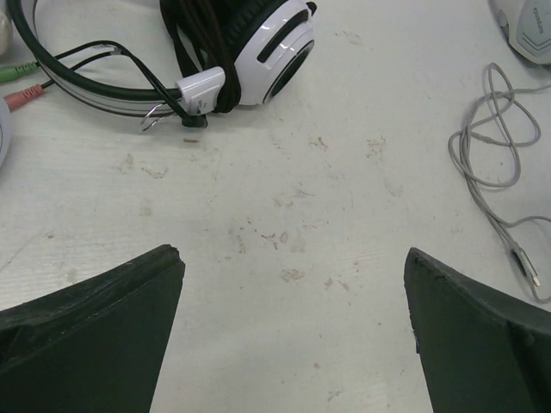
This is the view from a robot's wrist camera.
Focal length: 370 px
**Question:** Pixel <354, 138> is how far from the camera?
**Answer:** about 38.4 cm

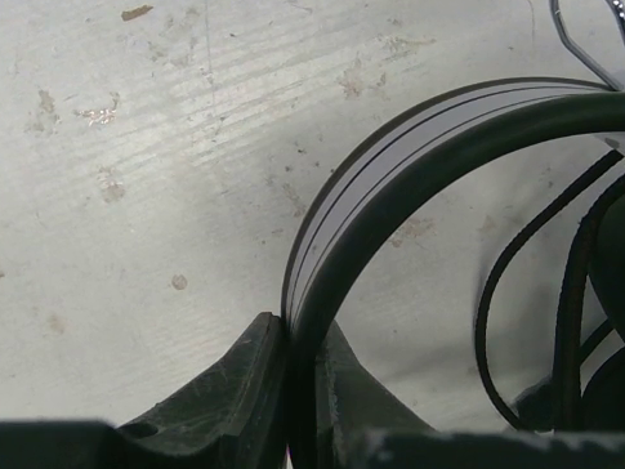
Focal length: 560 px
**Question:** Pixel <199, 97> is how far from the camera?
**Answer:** about 23.0 cm

